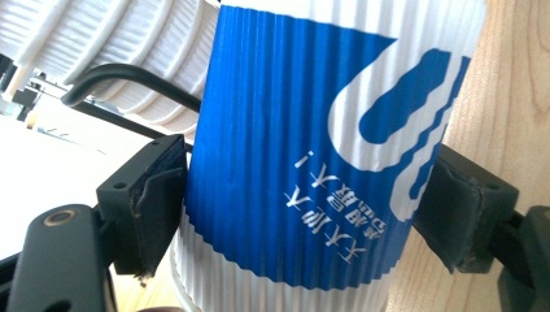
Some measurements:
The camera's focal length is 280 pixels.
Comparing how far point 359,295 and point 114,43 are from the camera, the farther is point 114,43.
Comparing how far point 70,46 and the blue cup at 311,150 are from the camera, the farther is point 70,46.
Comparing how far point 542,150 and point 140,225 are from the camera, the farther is point 542,150.
